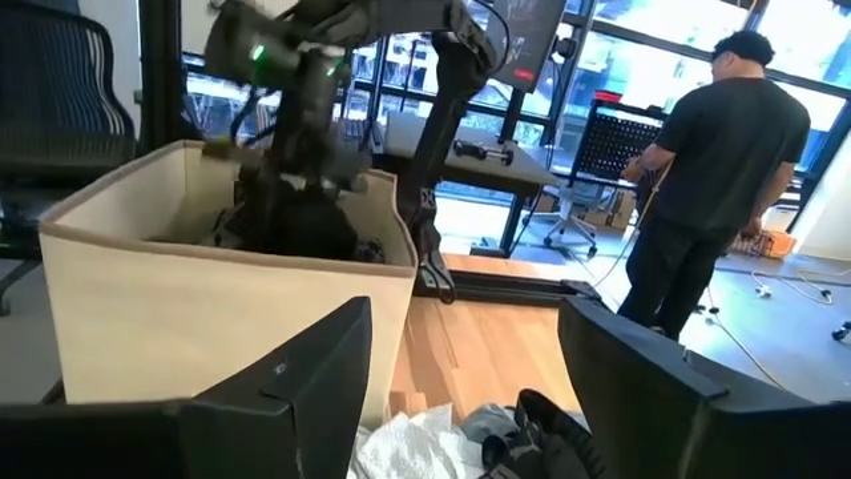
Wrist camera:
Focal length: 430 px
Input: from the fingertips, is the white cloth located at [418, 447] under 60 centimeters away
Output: Yes.
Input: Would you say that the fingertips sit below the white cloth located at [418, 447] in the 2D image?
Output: No.
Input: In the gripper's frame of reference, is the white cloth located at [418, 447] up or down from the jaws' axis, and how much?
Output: 26.2 centimeters down.
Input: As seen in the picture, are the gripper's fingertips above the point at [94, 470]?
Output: Yes.
